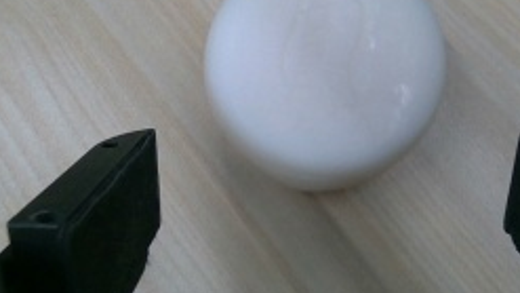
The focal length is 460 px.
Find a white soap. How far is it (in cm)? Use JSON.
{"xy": [325, 64], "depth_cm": 11.8}
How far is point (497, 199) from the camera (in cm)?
14.6
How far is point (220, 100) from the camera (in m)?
0.119
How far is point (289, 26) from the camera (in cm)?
12.1
